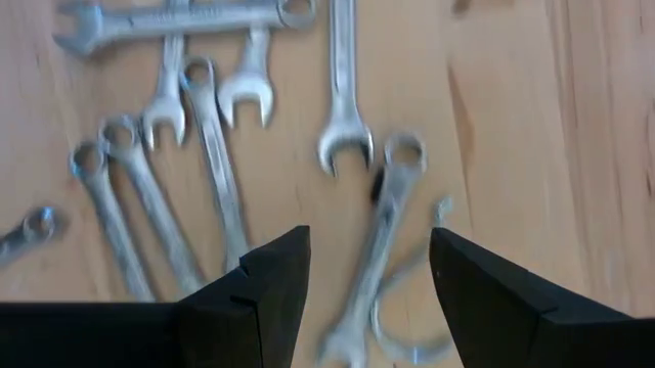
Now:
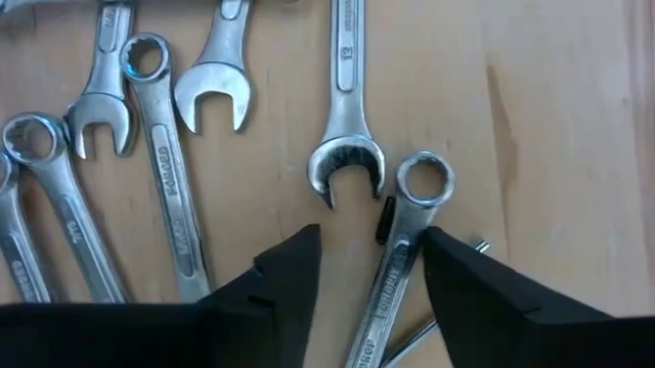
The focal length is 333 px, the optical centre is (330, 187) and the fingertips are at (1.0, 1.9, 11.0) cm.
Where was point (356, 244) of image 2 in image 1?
[354, 205]
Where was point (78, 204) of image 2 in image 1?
[150, 183]
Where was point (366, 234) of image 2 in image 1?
[362, 198]
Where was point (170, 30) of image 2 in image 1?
[212, 53]
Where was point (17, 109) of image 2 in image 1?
[105, 114]
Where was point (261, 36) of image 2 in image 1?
[279, 55]
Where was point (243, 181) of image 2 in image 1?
[269, 161]
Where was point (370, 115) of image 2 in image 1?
[362, 107]
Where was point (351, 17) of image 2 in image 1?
[345, 38]
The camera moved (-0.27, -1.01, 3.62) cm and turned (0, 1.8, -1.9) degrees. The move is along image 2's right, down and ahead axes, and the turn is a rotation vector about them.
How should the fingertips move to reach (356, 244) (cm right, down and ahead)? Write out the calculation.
Same point in image 1: (354, 205)
Lens distortion: small
Without the rotation = (354, 205) rotated by (0, -1.8, 1.9) degrees = (343, 206)
Disparity in y = 206 - 244 = -38 px
Pixels from centre = 206 - 187 = 19 px
Depth = (focal length * move down - pixels from centre * move ahead) / disparity = (333 * (-1.01) - 19 * 3.62) / (-38) = (-336.33 - 68.78) / (-38) = -405.11 / (-38) = 10.7 cm
Right of the camera = (x - centre x) * depth / focal length = (356 - 330) * 10.7 / 333 = 0.8 cm
Down from the camera = (y - centre y) * depth / focal length = (244 - 187) * 10.7 / 333 = 1.8 cm
Offset = (right, down, depth) - fingertips = (0.8, 1.8, 10.7) - (1.0, 1.9, 11.0) = (-0.2, -0.1, -0.3) cm
Between the fingers? yes
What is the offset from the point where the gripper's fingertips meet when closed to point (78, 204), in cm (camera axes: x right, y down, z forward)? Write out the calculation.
Same point in image 1: (150, 183)
Lens distortion: small
Without the rotation = (150, 183) rotated by (0, -1.8, 1.9) degrees = (136, 177)
Disparity in x = 136 - 78 = 58 px
Pixels from centre = 136 - 330 = -194 px
Depth = (focal length * move right - pixels from centre * move ahead) / disparity = (333 * (-0.27) - (-194) * 3.62) / 58 = (-89.91 - (-702.28)) / 58 = 612.37 / 58 = 10.6 cm
Right of the camera: about -8.2 cm
Down from the camera: about 0.6 cm
Offset = (right, down, depth) - fingertips = (-8.2, 0.6, 10.6) - (1.0, 1.9, 11.0) = (-9.2, -1.3, -0.4) cm
Between the fingers? no
